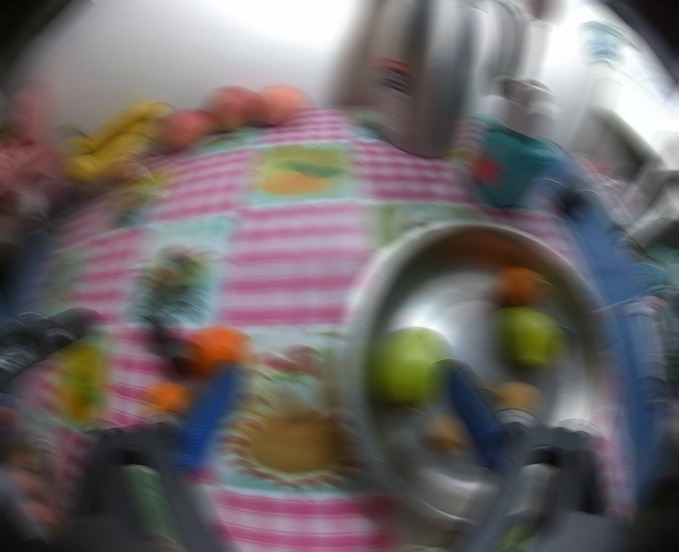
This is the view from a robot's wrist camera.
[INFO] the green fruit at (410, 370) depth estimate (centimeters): 13.8
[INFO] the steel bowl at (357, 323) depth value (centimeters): 15.3
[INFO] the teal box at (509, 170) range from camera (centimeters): 19.4
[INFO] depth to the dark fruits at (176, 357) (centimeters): 15.6
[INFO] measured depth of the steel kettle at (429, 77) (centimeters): 19.4
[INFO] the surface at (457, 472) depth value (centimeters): 13.2
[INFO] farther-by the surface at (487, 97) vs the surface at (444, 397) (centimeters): 21.8
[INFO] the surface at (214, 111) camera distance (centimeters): 29.4
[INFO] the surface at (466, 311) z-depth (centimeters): 18.9
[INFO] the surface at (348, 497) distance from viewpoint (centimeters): 13.0
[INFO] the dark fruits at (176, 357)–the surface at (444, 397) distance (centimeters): 17.0
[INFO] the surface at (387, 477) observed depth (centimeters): 11.0
